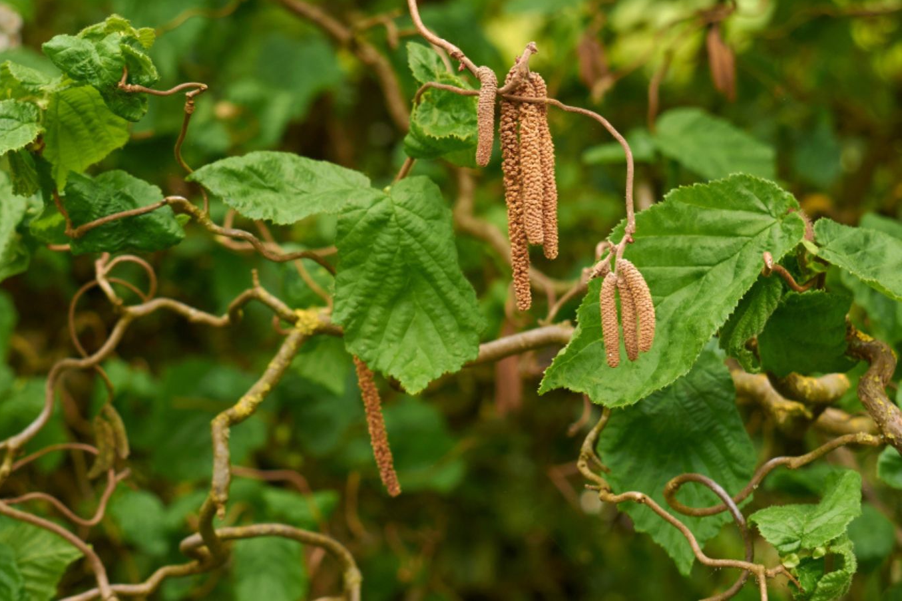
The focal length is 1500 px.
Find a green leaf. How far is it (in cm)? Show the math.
Location: (683, 283)
Edge pixels: (544, 391), (772, 185)
Size in pixels = sqrt((772 - 544)^2 + (391 - 185)^2) = 307 px
Actual size ≈ 9.8 cm
Depth = focal length * actual size / size in pixels = 1500 * 9.8 / 307 = 47.9 cm
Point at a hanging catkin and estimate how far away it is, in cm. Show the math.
Location: (514, 201)
Edge pixels: (510, 71), (523, 307)
Size in pixels = sqrt((523 - 510)^2 + (307 - 71)^2) = 236 px
Actual size ≈ 7.1 cm
Depth = focal length * actual size / size in pixels = 1500 * 7.1 / 236 = 45.1 cm
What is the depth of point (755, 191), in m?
0.48
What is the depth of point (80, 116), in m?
0.50
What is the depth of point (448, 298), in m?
0.49
